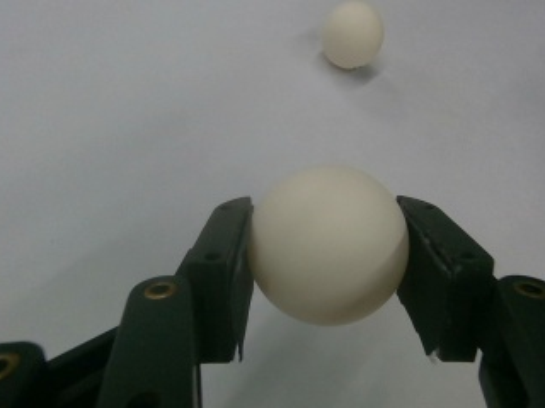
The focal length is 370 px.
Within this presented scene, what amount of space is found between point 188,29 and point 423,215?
0.727ft

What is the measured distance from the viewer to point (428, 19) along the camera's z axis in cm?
29.9

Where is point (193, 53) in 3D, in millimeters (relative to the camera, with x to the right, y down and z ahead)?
(-49, -95, 234)

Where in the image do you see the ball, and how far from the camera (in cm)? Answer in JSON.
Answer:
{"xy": [327, 245], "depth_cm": 7.0}

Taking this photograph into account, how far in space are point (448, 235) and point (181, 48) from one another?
21.6cm

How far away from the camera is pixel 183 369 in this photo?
5.3 cm

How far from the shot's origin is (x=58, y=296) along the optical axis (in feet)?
0.489

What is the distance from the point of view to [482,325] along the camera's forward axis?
62 millimetres

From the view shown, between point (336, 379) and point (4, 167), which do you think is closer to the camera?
point (336, 379)

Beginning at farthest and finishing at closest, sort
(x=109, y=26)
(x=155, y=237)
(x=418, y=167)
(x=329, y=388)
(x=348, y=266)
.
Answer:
1. (x=109, y=26)
2. (x=418, y=167)
3. (x=155, y=237)
4. (x=329, y=388)
5. (x=348, y=266)

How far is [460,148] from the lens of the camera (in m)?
0.226

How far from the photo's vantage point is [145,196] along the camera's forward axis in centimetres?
17.8

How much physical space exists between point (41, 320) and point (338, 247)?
0.130 meters

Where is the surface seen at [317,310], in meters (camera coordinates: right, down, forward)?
(0.009, 0.021, 0.074)

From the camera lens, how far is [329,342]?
0.506 ft

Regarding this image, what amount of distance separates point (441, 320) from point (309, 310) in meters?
0.025

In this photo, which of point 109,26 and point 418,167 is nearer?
point 418,167

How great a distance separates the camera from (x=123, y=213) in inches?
6.75
